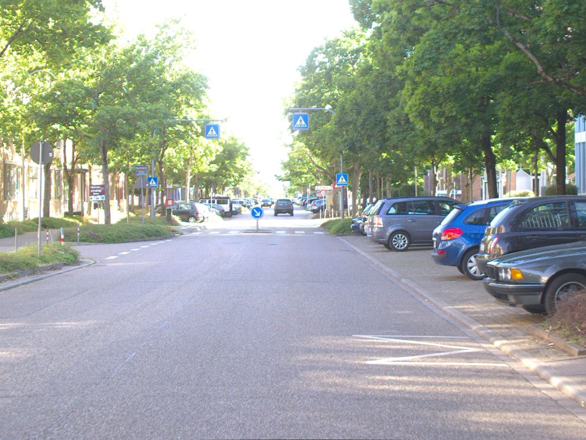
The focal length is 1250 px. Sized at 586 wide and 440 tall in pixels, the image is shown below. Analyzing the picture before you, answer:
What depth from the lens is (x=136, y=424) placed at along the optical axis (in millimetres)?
8586

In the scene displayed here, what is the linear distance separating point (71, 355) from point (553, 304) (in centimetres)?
577

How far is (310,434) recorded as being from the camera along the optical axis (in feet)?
27.4

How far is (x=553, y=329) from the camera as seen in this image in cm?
1381

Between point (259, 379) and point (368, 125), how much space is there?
4242cm

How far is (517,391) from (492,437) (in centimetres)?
207

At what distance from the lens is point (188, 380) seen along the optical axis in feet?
34.9

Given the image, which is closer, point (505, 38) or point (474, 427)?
point (474, 427)

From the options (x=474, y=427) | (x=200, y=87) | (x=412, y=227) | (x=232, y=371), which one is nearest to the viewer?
(x=474, y=427)

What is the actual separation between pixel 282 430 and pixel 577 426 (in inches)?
83.1

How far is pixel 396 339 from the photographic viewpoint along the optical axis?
14146 millimetres

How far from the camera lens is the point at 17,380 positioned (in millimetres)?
10748

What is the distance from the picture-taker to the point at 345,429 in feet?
27.8

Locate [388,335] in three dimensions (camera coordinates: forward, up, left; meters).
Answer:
(14.64, -1.34, -1.11)

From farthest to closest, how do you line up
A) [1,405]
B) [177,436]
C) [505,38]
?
1. [505,38]
2. [1,405]
3. [177,436]

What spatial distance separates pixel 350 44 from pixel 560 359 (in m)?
67.6

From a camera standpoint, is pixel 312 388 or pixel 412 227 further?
pixel 412 227

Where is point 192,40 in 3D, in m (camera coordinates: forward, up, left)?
(73.96, 10.49, 5.94)

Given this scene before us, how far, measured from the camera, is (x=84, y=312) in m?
17.7

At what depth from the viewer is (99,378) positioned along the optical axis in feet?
35.5

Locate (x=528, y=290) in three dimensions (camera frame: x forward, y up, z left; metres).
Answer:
(14.84, -0.83, -2.78)

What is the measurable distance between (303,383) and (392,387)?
0.75m
